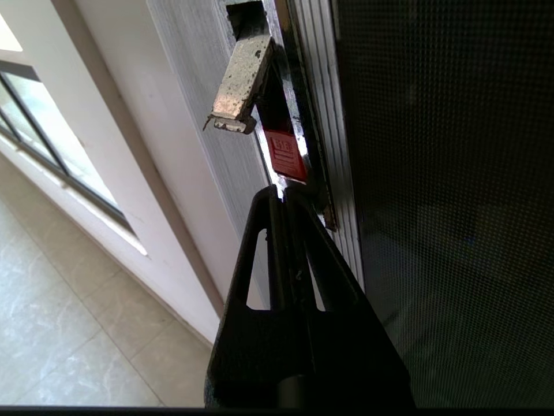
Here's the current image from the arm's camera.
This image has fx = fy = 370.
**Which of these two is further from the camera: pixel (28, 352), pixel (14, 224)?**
pixel (14, 224)

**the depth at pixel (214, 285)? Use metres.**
1.05m

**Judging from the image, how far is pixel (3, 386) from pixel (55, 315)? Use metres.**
0.39m

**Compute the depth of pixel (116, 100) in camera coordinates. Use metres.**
0.72m

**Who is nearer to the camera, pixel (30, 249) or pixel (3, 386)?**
pixel (3, 386)

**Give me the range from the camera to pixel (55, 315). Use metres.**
1.93m

